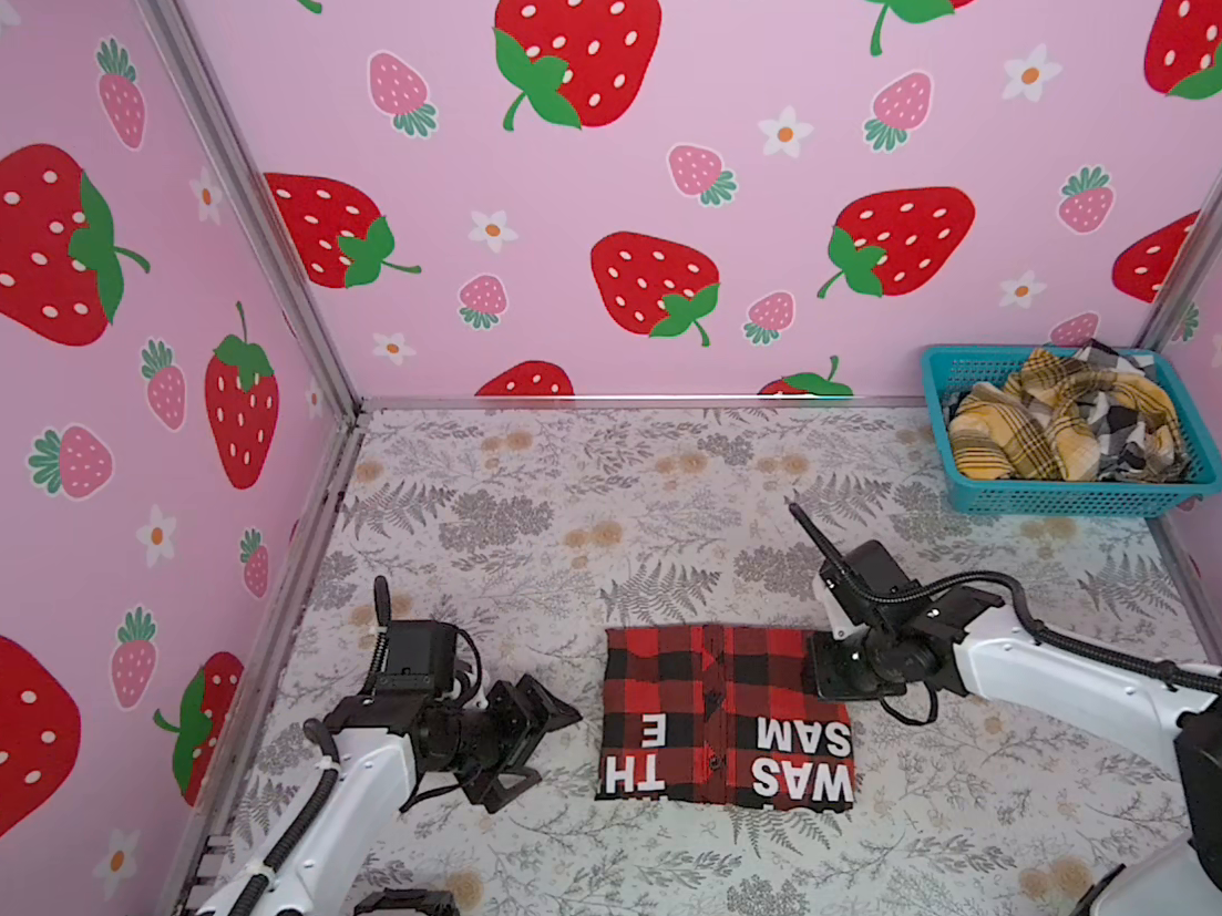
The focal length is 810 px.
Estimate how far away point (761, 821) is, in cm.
84.5
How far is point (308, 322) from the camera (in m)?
1.115
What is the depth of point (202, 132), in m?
0.901
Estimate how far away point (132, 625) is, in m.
0.797
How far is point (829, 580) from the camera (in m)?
0.737
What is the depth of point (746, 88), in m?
0.918
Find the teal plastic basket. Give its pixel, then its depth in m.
(947, 370), 1.174 m
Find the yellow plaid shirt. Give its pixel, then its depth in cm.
(1100, 413), 107.0 cm
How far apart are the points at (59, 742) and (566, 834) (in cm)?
46.3
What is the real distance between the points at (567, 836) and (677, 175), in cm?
77.1
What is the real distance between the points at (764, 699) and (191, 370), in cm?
72.7
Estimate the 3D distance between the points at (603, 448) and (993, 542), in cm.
55.7
